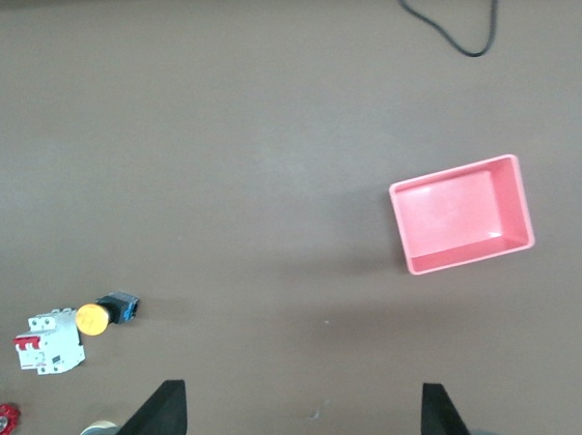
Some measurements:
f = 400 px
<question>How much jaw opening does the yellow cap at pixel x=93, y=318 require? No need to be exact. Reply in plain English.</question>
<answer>The yellow cap at pixel x=93, y=318 is roughly 0.04 m across.</answer>
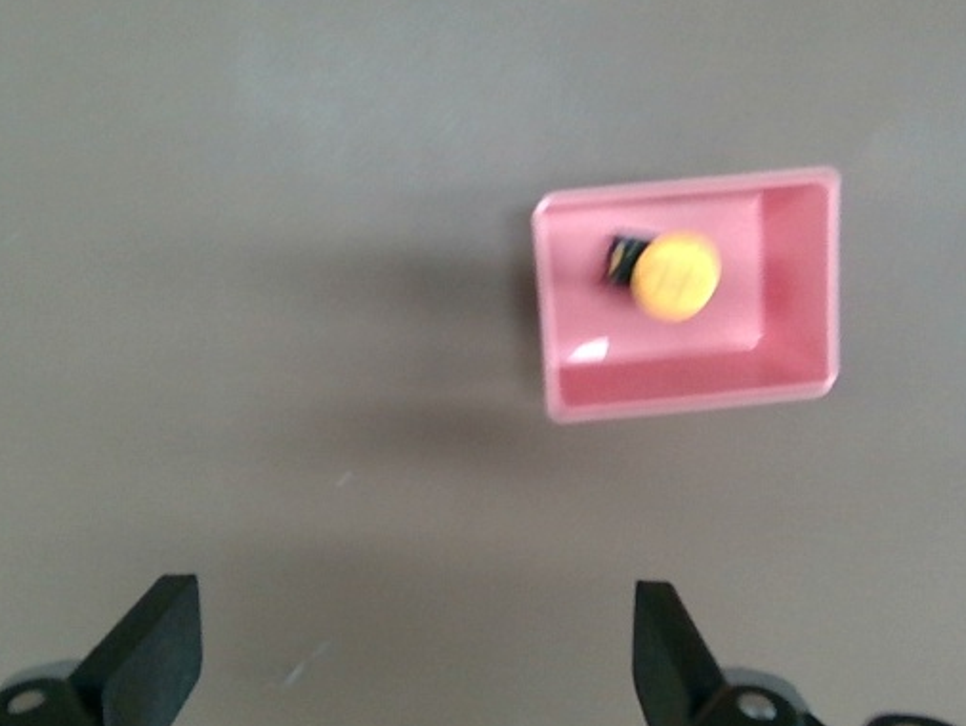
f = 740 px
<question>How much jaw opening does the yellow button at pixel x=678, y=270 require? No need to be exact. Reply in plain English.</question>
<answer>The yellow button at pixel x=678, y=270 is roughly 0.04 m across.</answer>
